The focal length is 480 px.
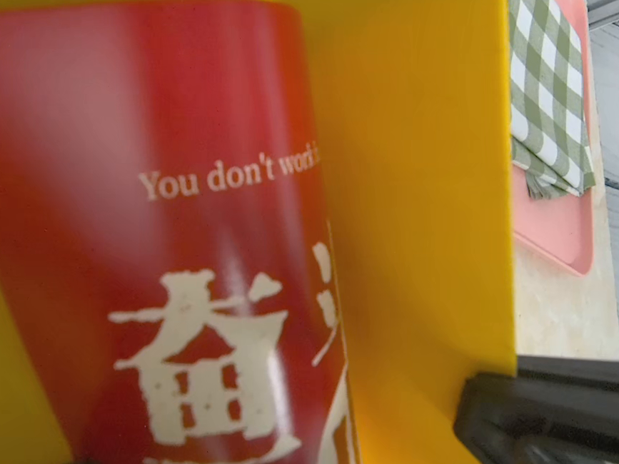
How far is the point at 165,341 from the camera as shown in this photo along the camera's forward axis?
84 mm

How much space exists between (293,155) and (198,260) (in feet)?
0.084

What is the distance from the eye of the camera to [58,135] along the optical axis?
0.074m

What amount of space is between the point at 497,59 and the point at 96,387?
0.094 meters

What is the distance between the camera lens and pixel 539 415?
94mm

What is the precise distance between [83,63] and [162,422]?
0.193ft

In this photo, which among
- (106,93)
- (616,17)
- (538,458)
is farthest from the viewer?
(616,17)

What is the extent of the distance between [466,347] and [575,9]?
1.706ft

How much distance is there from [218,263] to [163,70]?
31 millimetres

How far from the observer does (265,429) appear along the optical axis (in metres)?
0.091

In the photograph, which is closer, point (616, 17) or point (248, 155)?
point (248, 155)

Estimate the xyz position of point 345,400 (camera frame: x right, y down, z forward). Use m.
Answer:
(0.008, 0.034, 0.106)

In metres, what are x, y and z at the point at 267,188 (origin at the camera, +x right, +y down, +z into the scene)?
(-0.008, -0.007, 0.086)

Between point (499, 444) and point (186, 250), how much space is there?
2.82 inches

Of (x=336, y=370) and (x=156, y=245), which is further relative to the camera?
(x=336, y=370)

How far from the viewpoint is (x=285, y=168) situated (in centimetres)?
8.9

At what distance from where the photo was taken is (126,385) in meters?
0.085

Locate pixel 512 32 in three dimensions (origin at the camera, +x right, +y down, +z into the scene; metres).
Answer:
(0.165, -0.153, 0.390)

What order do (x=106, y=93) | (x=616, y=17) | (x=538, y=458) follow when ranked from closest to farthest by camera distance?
(x=106, y=93)
(x=538, y=458)
(x=616, y=17)

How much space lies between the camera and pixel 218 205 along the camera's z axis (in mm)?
82

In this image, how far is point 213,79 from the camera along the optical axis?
3.10 inches

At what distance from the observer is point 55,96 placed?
72mm
